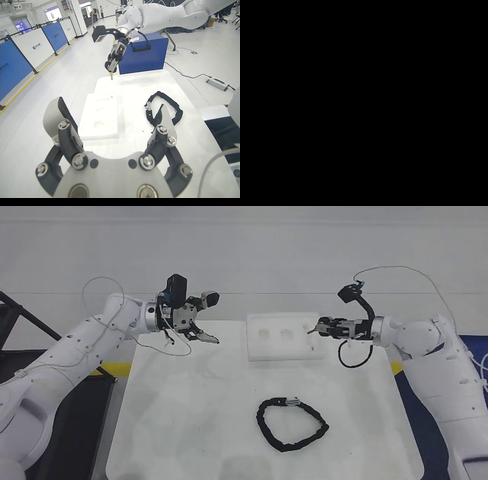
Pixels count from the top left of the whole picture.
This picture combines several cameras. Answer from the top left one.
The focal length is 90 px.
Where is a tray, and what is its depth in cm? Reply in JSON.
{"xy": [101, 133], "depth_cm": 41.6}
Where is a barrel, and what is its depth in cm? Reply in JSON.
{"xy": [149, 105], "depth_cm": 47.6}
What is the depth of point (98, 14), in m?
5.789
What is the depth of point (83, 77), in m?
2.075
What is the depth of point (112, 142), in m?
0.412
